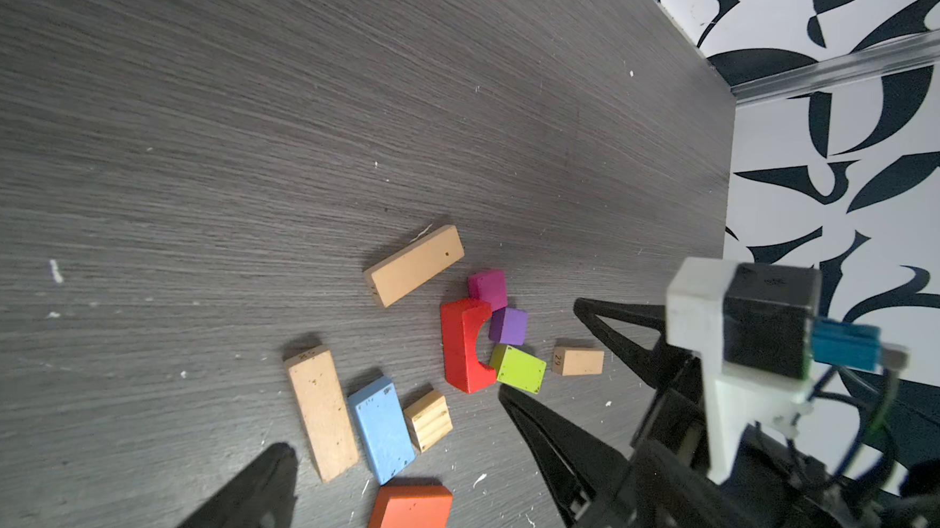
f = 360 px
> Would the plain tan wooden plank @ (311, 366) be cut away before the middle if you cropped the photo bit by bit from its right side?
No.
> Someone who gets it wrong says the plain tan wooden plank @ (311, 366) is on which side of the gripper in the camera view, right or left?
Right.
